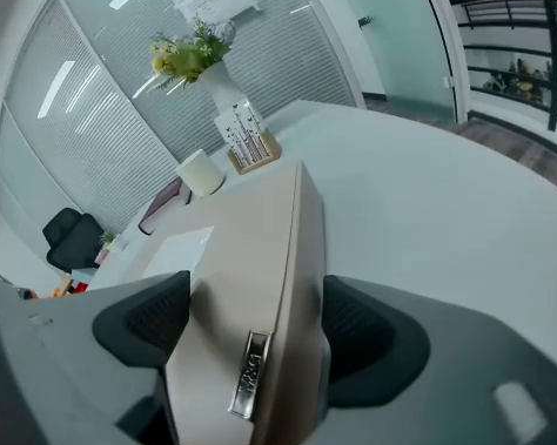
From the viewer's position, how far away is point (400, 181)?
0.487 ft

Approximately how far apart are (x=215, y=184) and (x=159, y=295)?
13.37 inches

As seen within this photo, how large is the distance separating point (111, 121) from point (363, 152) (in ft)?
4.054

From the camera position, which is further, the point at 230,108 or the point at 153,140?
the point at 153,140

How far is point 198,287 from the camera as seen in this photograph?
0.099 m

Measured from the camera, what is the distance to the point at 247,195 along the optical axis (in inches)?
5.00

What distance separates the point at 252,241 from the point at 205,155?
1.046ft

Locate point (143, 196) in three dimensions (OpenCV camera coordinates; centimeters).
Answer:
(-91.1, -14.6, 100.3)

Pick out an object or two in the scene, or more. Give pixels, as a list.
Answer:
- small metal tag [247, 373]

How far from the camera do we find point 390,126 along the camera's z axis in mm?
206

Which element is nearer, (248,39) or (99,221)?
(248,39)

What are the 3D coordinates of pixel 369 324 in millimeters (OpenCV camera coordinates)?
(33, 38, 59)

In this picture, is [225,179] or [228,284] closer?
[228,284]

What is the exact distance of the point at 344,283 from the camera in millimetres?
77

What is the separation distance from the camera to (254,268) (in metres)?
0.094

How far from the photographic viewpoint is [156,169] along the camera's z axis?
897 millimetres

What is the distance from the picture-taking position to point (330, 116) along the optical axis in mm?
333

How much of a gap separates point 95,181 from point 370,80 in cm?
277.7
